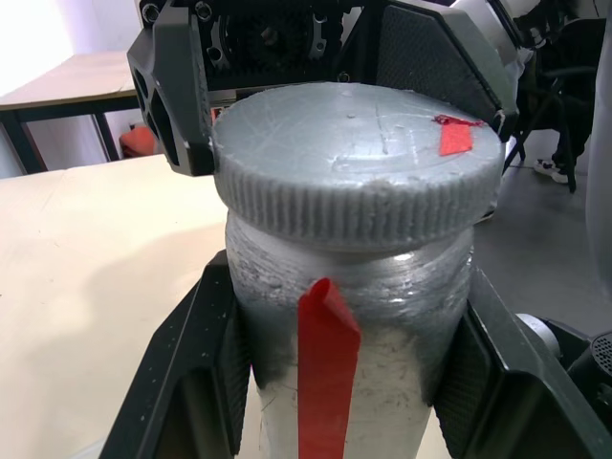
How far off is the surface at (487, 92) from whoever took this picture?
6.8 cm
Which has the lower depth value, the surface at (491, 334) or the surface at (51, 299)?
The surface at (491, 334)
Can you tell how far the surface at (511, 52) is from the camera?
25.5 cm
